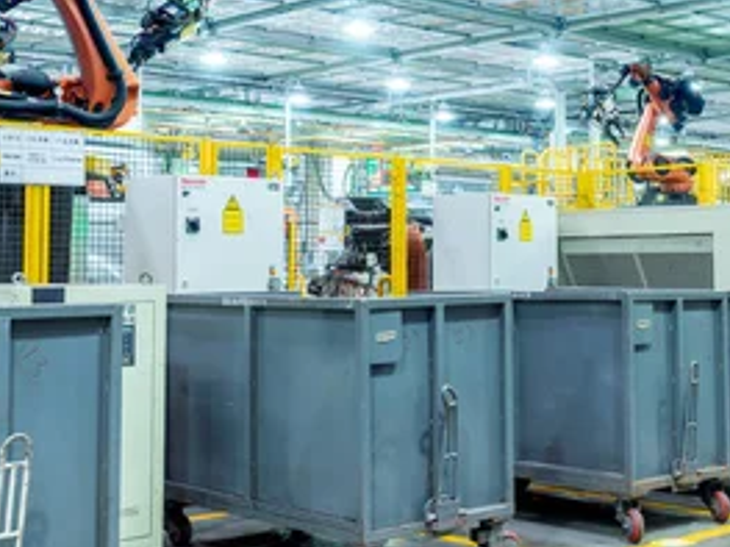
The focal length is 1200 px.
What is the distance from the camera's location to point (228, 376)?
6.61m

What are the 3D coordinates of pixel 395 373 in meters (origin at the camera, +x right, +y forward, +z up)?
(0.15, 5.88, -0.48)

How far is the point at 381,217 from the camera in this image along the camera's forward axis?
9.98m

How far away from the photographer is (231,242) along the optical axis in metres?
8.28

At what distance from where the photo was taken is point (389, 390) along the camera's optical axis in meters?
5.86

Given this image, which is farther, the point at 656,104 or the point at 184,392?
the point at 656,104

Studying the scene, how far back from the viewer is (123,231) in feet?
27.9

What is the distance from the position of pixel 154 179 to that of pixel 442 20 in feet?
40.6

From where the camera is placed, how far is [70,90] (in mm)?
9473

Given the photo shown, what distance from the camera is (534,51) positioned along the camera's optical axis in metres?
22.3

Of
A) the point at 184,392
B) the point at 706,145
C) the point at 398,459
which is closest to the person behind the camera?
the point at 398,459

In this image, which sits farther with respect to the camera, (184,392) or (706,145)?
(706,145)

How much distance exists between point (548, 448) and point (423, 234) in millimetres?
4160

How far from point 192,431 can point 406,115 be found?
896 inches

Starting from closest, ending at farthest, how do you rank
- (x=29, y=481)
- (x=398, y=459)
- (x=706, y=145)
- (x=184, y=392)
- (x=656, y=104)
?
1. (x=29, y=481)
2. (x=398, y=459)
3. (x=184, y=392)
4. (x=656, y=104)
5. (x=706, y=145)

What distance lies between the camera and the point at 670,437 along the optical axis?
7133 millimetres

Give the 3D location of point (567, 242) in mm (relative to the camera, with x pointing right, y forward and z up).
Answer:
(1839, 10811, 275)

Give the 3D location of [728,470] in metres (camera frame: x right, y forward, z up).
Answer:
(2.25, 7.38, -1.22)

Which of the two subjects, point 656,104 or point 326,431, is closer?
point 326,431

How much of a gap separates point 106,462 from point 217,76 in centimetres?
2015

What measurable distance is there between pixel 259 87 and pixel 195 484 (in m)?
19.4

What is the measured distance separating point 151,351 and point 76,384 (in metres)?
1.22

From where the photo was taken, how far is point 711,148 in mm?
34028
